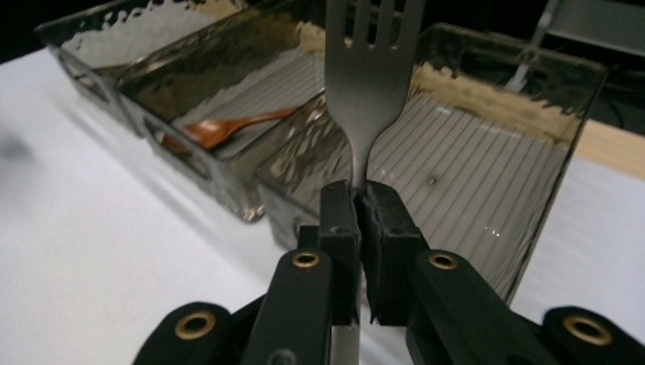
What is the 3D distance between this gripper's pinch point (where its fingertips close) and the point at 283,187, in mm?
142

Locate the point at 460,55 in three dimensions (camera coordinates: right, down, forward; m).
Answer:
(0.140, -0.129, 0.334)

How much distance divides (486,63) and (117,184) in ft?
1.223

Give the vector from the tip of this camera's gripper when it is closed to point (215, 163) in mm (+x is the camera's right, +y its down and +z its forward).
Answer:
(-80, -19, 108)

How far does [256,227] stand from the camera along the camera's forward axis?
268 millimetres

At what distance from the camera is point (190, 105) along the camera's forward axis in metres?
0.366

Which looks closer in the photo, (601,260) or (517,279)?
(517,279)

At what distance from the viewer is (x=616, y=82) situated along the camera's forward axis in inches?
55.23

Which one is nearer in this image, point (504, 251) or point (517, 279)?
point (517, 279)

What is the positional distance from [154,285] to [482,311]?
244 millimetres

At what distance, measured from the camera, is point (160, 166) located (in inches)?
12.58

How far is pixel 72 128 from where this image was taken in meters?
0.367

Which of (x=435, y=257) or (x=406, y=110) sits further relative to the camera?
(x=406, y=110)

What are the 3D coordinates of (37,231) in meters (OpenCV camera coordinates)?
(-0.240, 0.042, 0.276)

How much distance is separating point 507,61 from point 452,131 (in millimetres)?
79

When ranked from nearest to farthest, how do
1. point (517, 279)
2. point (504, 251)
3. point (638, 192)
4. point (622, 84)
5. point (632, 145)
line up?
point (517, 279)
point (504, 251)
point (638, 192)
point (632, 145)
point (622, 84)

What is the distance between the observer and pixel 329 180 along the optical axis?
299 millimetres

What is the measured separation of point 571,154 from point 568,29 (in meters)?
1.432

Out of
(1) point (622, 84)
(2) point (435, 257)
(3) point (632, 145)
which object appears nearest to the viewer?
(2) point (435, 257)

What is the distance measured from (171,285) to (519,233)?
264 millimetres

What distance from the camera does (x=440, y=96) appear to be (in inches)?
14.48

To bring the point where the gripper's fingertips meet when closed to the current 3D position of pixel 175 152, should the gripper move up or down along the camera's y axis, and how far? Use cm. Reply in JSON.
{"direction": "up", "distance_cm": 3.2}

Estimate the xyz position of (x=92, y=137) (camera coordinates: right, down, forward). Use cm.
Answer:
(-24.9, -4.8, 35.5)

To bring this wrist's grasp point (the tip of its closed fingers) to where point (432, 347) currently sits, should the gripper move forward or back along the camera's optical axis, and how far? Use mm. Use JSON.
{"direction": "back", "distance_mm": 48}

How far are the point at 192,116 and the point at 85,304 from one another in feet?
0.690

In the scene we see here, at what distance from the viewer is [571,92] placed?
291mm

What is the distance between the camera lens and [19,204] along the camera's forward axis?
29.7cm
